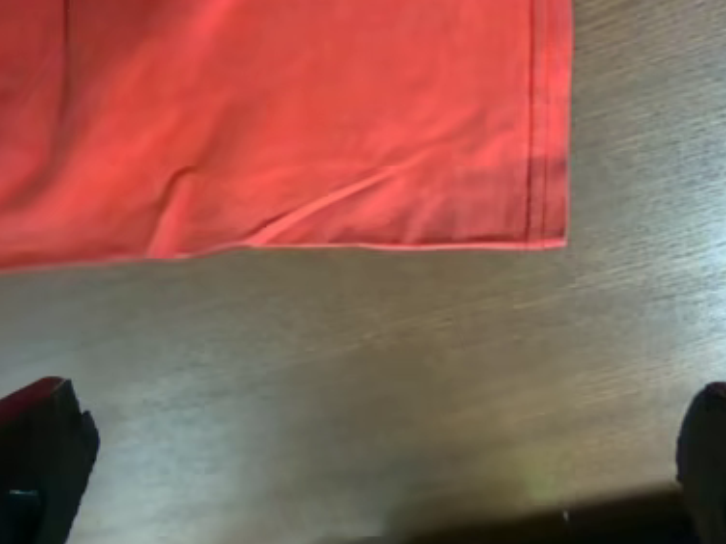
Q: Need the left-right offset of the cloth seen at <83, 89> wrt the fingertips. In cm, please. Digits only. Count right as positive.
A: -12.9
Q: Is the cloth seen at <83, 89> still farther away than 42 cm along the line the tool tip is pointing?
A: no
